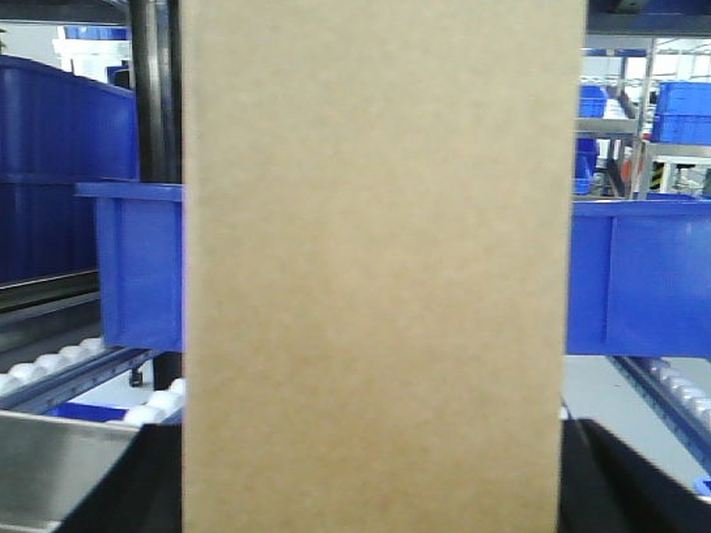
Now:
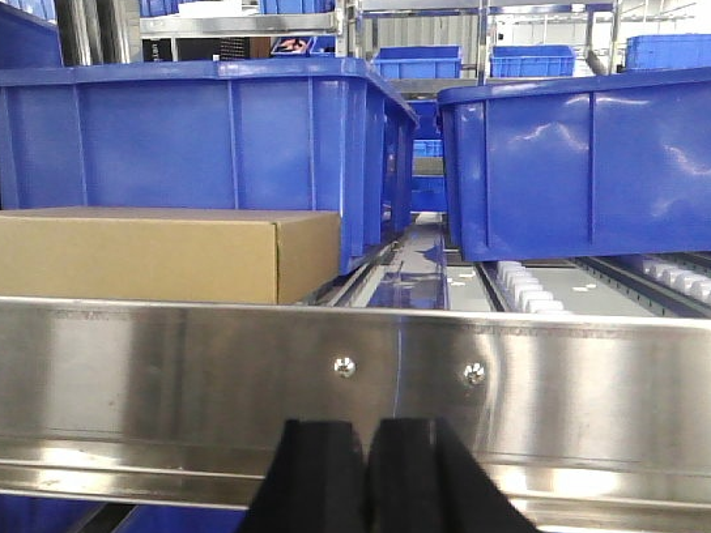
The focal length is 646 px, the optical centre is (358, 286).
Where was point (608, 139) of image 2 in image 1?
[628, 258]
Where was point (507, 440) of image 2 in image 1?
out of view
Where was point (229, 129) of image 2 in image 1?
hidden
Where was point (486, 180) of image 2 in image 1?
hidden
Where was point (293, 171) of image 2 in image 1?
hidden
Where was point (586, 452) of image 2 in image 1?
out of view
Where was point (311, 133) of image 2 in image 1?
hidden
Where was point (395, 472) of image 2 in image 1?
on the gripper
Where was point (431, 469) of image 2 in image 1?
on the gripper
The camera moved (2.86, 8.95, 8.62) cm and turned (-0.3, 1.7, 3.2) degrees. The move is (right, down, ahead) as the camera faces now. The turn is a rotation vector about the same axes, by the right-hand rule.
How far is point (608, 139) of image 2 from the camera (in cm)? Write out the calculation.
In image 1: (628, 258)
Lens distortion: small
Without the rotation = (628, 258) rotated by (0.3, -1.7, -3.2) degrees = (604, 241)
Parallax in y = 241 - 139 = 102 px
Pixels from centre = 241 - 286 = -45 px
Depth = (focal length * move down - pixels from centre * move ahead) / parallax = (646 * 8.95 - (-45) * 8.62) / 102 = (5781.7 - (-387.9)) / 102 = 6169.6 / 102 = 60.5 cm
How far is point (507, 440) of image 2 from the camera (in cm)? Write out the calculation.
In image 1: out of view, so can't triangulate
Depth ≈ 28.6 cm
